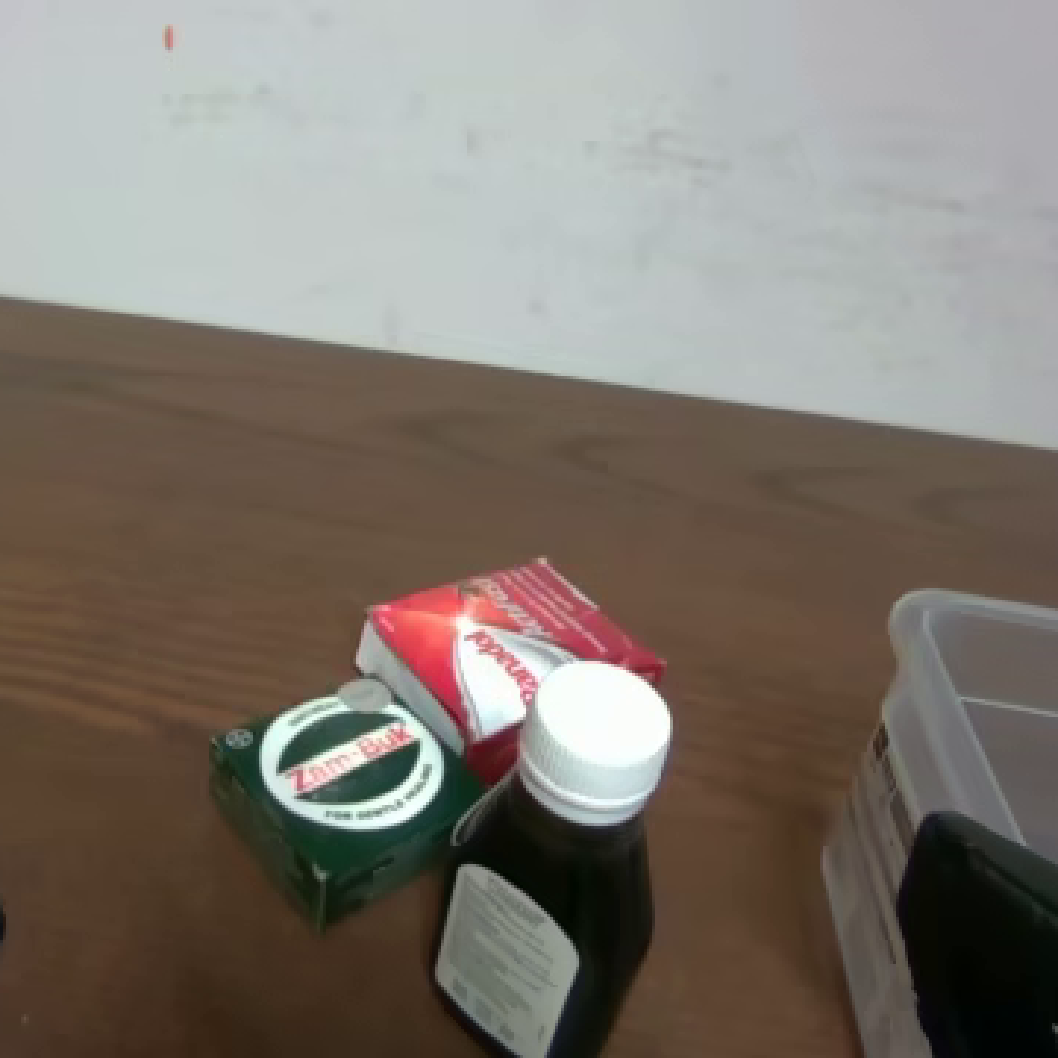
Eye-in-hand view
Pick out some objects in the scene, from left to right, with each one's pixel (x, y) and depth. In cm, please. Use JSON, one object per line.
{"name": "green soap box", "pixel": [342, 806], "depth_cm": 28.1}
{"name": "red and white box", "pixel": [468, 659], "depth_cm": 32.0}
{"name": "dark bottle with white cap", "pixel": [545, 933], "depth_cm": 21.5}

